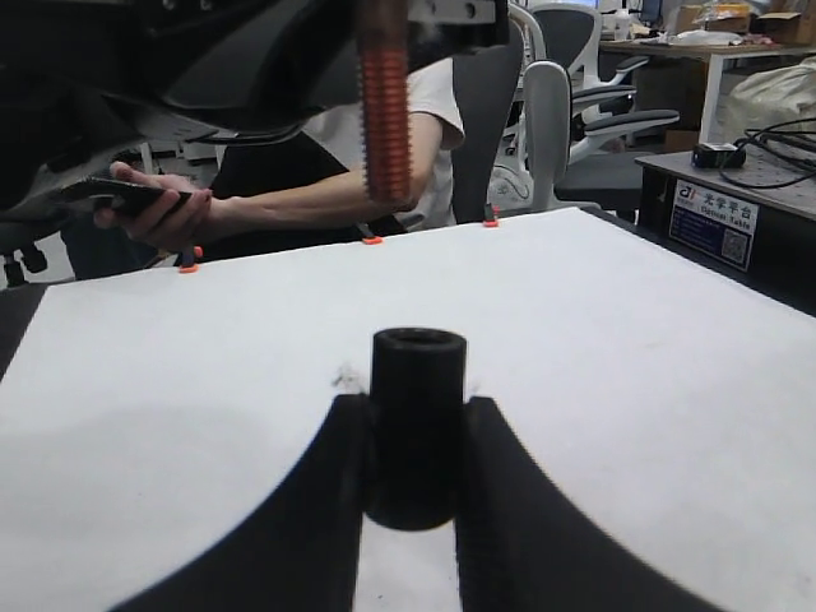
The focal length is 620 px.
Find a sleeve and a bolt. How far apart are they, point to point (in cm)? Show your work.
Sleeve: pixel (417, 383), depth ≈ 10.5 cm
Bolt: pixel (385, 102), depth ≈ 9.1 cm
Offset across the image ≈ 4.4 cm
Depth offset = 10.5 - 9.1 = 1.4 cm
Total distance = √(offset across the image² + depth offset²) = √(4.4² + 1.4²) = 4.6 cm
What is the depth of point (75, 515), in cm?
32.7
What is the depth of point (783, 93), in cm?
257.9
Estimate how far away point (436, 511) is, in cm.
10.6
